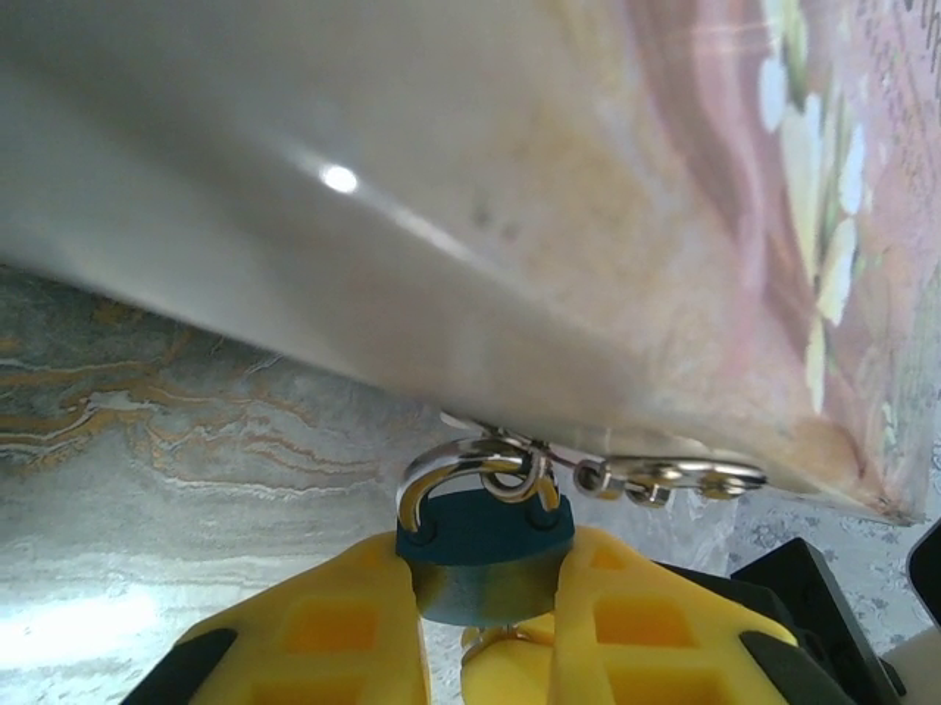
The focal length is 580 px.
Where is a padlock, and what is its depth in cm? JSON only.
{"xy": [485, 550], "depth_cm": 8.2}
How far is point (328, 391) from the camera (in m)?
0.139
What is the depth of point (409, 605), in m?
0.072
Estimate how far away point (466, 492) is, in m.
0.086
